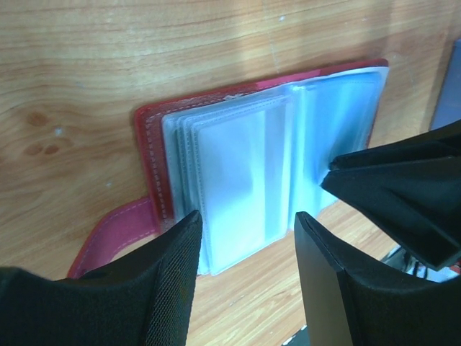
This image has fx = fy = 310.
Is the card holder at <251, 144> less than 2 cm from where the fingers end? Nope.
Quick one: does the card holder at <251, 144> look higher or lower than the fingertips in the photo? Higher.
